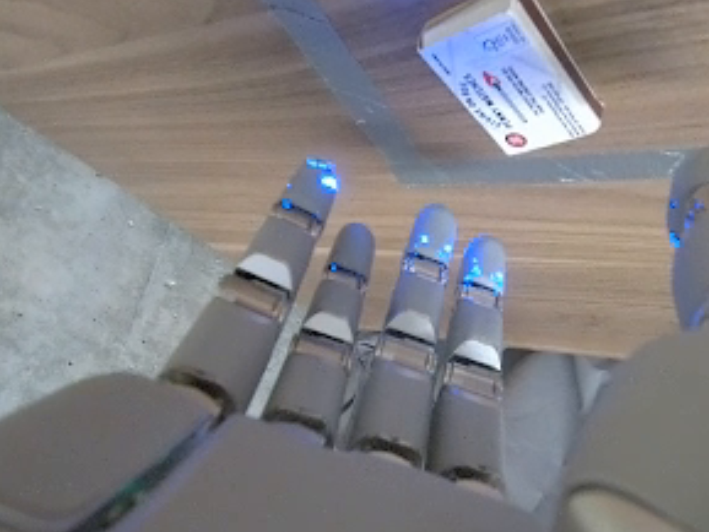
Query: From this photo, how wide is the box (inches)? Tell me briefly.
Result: For the box, the width is 1.4 inches.
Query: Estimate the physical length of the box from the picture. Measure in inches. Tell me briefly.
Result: The overall length of the box works out to 2.1 inches.
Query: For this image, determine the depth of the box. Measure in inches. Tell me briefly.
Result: From the viewpoint of this photo, the box is 6.4 inches away.
